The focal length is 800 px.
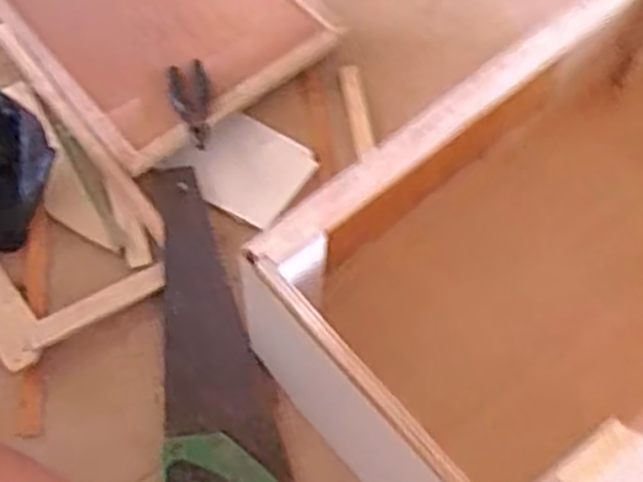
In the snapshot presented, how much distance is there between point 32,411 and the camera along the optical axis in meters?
0.776

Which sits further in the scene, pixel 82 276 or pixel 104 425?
pixel 82 276

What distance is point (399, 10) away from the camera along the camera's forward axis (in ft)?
3.408

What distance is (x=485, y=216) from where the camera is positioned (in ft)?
2.824

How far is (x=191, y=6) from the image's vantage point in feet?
3.266

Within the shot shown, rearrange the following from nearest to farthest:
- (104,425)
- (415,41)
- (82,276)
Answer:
1. (104,425)
2. (82,276)
3. (415,41)

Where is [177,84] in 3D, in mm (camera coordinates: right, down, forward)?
(-171, -185, 929)

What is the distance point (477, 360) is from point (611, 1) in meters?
0.371

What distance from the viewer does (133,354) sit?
0.805 meters

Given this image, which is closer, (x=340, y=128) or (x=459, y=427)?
(x=459, y=427)

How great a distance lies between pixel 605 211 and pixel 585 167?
0.052 m

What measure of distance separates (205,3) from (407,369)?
1.708 ft

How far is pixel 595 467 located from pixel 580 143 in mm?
536

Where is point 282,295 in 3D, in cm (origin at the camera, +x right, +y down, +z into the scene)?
(-3.0, 4.0, 61.3)

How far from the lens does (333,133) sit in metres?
0.935

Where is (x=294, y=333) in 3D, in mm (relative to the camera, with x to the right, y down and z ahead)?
(-27, 87, 782)

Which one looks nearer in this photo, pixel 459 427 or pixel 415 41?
pixel 459 427

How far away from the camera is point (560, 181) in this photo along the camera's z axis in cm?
89.5

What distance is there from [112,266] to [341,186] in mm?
323

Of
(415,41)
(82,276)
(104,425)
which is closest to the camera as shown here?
(104,425)

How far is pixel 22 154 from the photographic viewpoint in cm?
84.5

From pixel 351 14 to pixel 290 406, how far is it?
0.530m

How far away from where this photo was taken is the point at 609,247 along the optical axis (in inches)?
35.23
